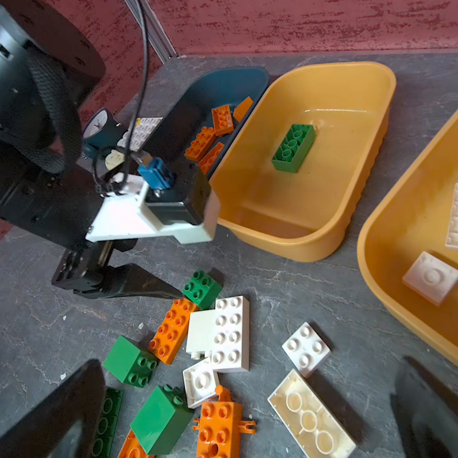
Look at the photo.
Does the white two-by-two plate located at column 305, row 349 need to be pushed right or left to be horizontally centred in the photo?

Left

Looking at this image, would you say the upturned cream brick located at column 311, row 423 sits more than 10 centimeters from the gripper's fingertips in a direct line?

Yes

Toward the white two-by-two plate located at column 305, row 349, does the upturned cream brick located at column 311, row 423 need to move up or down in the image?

Up

